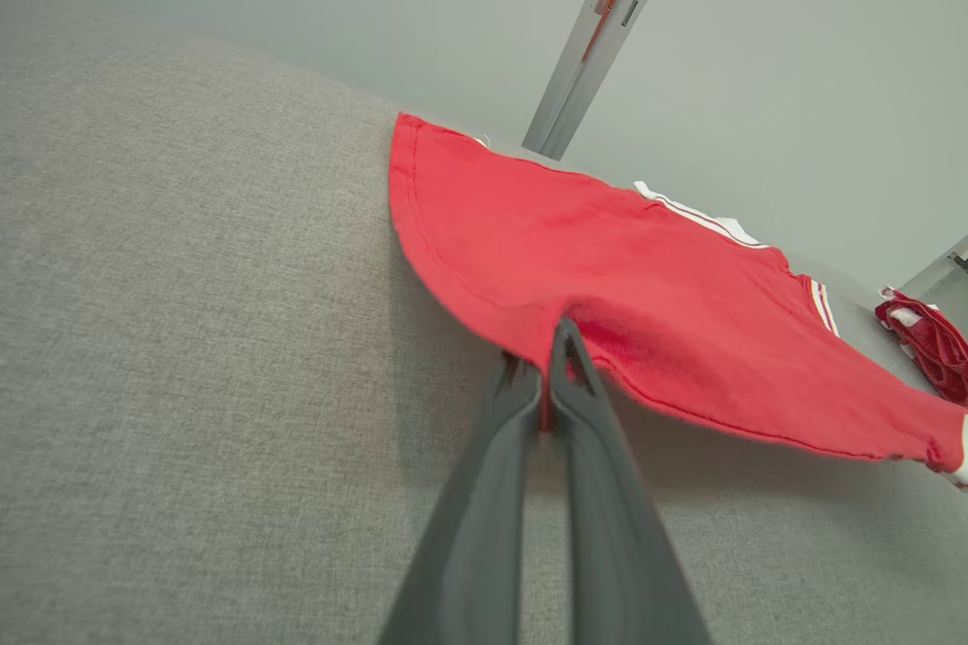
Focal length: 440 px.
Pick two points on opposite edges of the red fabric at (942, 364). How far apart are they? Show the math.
Actual span ≈ 5.6 cm
Edge pixels: (928, 379), (965, 341)
Span in the image = √((965 - 928)² + (379 - 341)²) = 53 px
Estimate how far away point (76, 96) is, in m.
0.231
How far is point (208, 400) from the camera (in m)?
0.159
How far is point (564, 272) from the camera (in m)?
0.273
